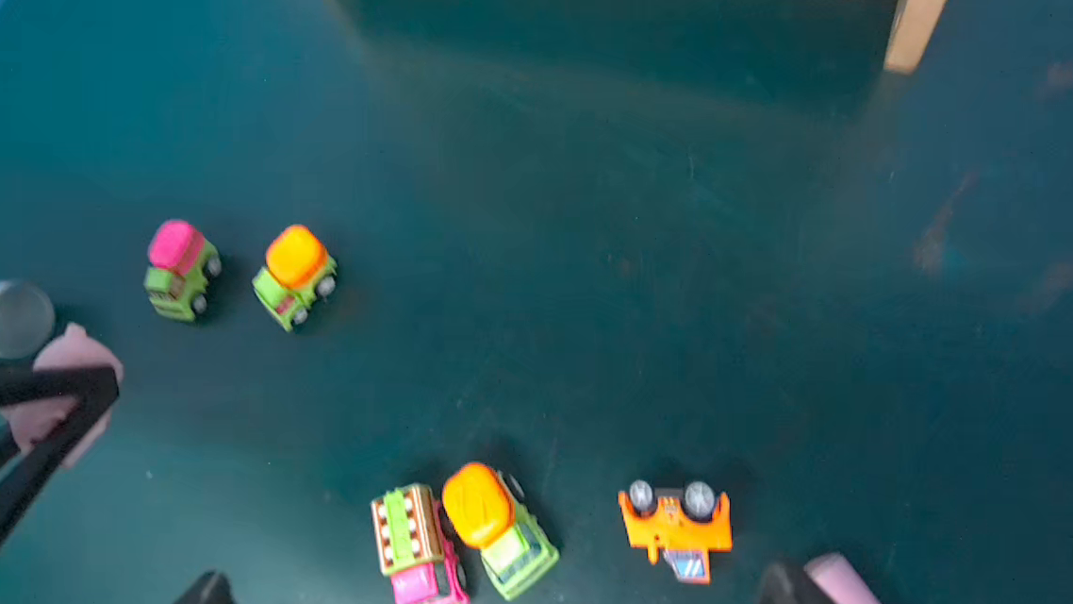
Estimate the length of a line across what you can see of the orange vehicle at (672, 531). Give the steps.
True span: about 4.0 cm
Edges: (627, 531), (731, 533)
Span in the image = sqrt((731 - 627)^2 + (533 - 531)^2) = 104 px
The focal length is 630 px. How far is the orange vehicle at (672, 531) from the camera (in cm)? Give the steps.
Distance = focal length * true span / span in the image = 630 * 4.0 / 104 = 24.2 cm
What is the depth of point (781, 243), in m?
0.31
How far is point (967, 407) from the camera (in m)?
0.26
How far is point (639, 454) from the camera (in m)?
0.29
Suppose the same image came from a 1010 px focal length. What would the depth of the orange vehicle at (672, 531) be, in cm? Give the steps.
Distance = focal length * true span / span in the image = 1010 * 4.0 / 104 = 38.8 cm
